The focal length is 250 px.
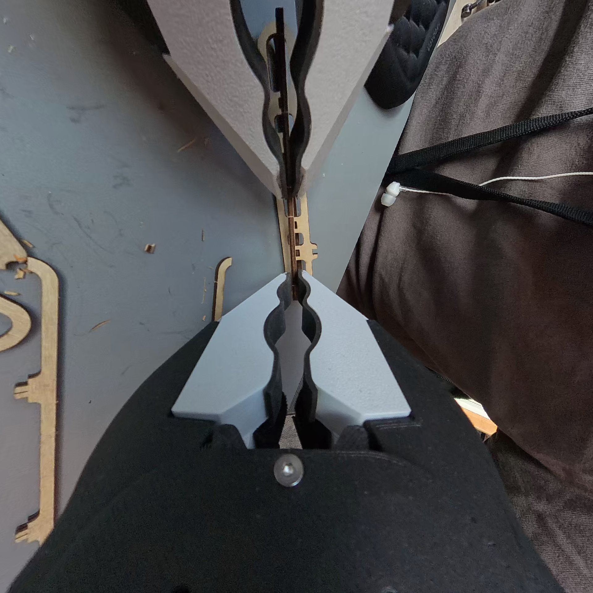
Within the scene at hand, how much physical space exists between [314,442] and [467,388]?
0.449 ft

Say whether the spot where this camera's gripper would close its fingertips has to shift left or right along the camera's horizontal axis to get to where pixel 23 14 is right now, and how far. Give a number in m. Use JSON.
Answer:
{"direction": "left", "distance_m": 0.073}

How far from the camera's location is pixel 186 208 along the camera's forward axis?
108mm

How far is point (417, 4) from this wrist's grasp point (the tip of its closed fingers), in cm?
19.2

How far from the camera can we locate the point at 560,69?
0.503 feet

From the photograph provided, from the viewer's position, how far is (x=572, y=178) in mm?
154

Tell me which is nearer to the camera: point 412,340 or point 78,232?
point 78,232

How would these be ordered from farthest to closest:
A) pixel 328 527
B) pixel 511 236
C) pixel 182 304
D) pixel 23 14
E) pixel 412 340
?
pixel 412 340, pixel 511 236, pixel 182 304, pixel 23 14, pixel 328 527

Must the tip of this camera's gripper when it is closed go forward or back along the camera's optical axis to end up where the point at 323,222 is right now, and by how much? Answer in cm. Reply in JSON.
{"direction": "forward", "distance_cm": 2.1}

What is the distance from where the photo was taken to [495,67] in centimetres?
17.8

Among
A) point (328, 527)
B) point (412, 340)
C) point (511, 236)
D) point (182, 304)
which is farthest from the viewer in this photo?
point (412, 340)

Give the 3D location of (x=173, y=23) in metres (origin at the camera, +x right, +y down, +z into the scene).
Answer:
(-0.029, -0.064, 0.059)

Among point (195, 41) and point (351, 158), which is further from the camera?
point (351, 158)

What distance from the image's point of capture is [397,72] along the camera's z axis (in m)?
0.163

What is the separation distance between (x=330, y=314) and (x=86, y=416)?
0.345 ft

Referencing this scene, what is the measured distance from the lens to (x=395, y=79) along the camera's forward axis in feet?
0.543

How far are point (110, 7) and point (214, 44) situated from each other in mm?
49

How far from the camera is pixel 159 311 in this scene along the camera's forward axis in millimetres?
110

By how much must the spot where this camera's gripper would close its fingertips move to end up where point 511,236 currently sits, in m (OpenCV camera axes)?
(0.150, -0.027, 0.020)

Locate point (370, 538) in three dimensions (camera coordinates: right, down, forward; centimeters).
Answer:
(1.2, 4.1, 4.2)

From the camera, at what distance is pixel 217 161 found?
0.369ft

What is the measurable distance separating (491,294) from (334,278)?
0.114m

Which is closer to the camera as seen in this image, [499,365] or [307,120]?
[307,120]

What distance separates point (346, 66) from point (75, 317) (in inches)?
4.74

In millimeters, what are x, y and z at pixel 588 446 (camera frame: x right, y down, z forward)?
(180, 93, 153)

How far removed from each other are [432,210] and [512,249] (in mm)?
63

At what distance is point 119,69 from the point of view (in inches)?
3.26
